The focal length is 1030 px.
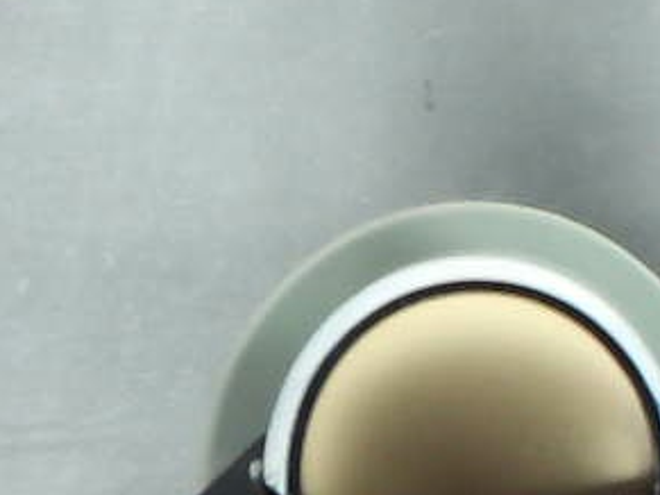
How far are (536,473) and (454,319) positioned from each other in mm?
18

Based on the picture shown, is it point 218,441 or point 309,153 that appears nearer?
point 218,441

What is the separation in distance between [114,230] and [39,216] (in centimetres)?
3.4

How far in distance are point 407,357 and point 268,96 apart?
384 millimetres

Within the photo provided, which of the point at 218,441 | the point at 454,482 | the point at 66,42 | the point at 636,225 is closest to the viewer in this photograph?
the point at 454,482

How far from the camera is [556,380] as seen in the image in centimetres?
10.8

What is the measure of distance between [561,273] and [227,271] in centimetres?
35.2

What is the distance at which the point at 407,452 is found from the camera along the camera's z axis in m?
0.108

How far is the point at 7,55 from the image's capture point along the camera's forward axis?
0.510 m

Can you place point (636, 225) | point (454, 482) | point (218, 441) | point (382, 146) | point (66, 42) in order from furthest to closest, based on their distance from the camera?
1. point (66, 42)
2. point (382, 146)
3. point (636, 225)
4. point (218, 441)
5. point (454, 482)

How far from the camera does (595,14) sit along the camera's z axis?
0.473 meters

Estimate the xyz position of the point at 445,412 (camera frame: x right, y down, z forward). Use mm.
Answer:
(12, 17, 109)

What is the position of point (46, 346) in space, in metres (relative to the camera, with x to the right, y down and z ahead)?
(-0.117, 0.041, 0.462)

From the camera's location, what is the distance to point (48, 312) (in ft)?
1.531

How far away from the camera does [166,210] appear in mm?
473

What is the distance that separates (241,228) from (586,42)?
0.180 metres

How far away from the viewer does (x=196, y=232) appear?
467 millimetres

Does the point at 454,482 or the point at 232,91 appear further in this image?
the point at 232,91

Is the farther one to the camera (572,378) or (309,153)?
(309,153)

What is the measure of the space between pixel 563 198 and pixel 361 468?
35.6 centimetres

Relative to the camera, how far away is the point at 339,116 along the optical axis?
0.475 m

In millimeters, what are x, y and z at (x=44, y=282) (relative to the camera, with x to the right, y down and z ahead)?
(-121, 15, 471)

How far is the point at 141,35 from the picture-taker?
1.650 feet
